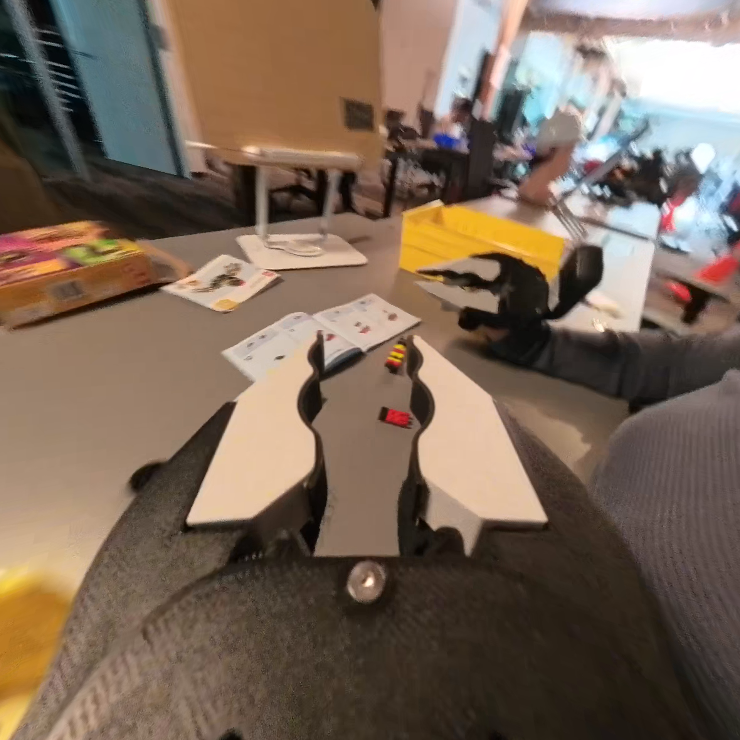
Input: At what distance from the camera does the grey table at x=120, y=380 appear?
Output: about 30.3 centimeters
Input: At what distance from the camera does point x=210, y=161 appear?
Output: about 398.7 centimeters
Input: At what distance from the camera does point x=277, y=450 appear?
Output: about 7.8 centimeters
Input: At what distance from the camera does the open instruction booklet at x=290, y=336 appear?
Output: about 37.9 centimeters
